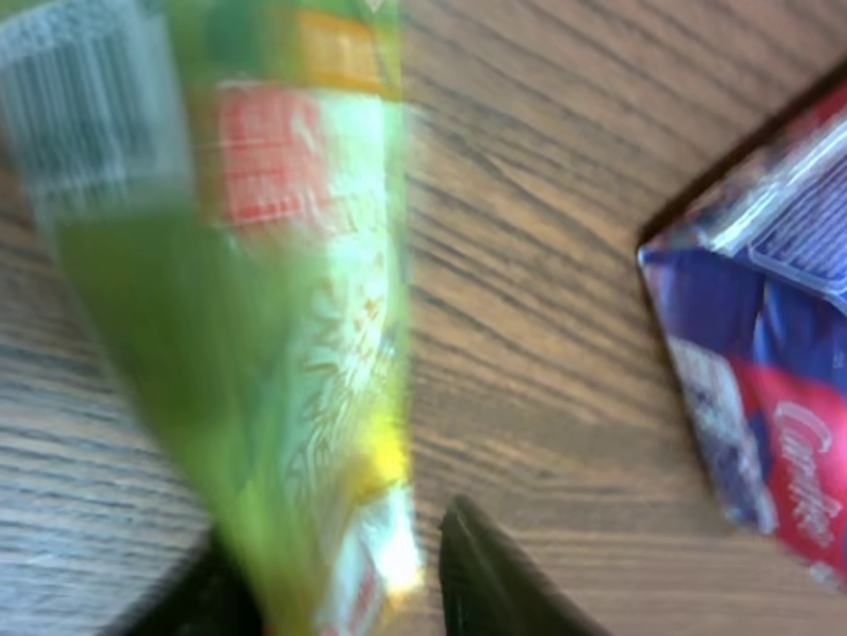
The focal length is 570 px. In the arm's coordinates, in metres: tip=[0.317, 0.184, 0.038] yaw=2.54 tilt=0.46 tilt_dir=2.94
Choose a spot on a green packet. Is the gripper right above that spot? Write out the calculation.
Green packet: at (200, 113)
Where the gripper would land: (352, 526)
Offset right in the picture ≈ -0.018 m
Offset up in the picture ≈ 0.065 m
Picture right, in the arm's axes = (cos(yaw), sin(yaw)) = (cos(2.54), sin(2.54)) = (-0.824, 0.566)
Picture up, in the arm's axes = (-sin(yaw), cos(yaw)) = (-0.566, -0.824)
Move = offset right × picture right + offset up × picture up = -0.018 × (-0.824, 0.566) + 0.065 × (-0.566, -0.824) = (-0.022, -0.064) m
Goal = tip + move = (0.317, 0.184) + (-0.022, -0.064) = (0.295, 0.120) m
Distance to move = √((-0.022)² + (-0.064)²) = 0.068 m
Lined up (within 0.02 m)? 0.068 ≥ 0.02, so no
